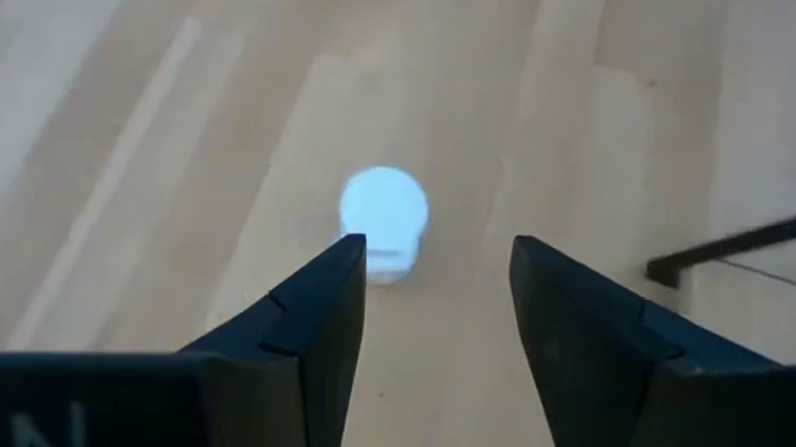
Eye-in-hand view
Determine the left-right offset of the white cap from the fingertips. -> 1.6cm left
How far ahead of your fingertips is the white cap, counting only the way the gripper faces? -> ~11.2cm
